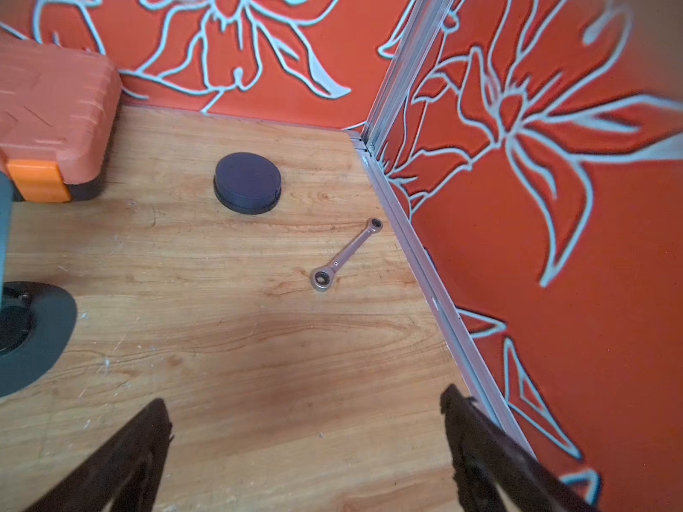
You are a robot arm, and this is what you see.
**Question:** the camera and pixel 489,159 more than 30 centimetres apart? Write 1 for yes and 0 for no.
**Answer:** 1

**Question:** the camera and pixel 317,369 more than 10 centimetres apart? Write 1 for yes and 0 for no.
**Answer:** 1

**Question:** the camera and pixel 432,295 more than 20 centimetres apart? Write 1 for yes and 0 for no.
**Answer:** 1

**Question:** the camera and pixel 267,117 more than 20 centimetres apart? Write 1 for yes and 0 for no.
**Answer:** 1

**Question:** the camera and pixel 89,284 more than 42 centimetres apart? Write 1 for yes and 0 for no.
**Answer:** 0

**Question:** the camera and pixel 333,355 more than 10 centimetres apart? Write 1 for yes and 0 for no.
**Answer:** 1

**Question:** How far into the scene is pixel 27,110, counting from the camera? Tell me briefly.
**Answer:** Estimated at 22.8 centimetres.

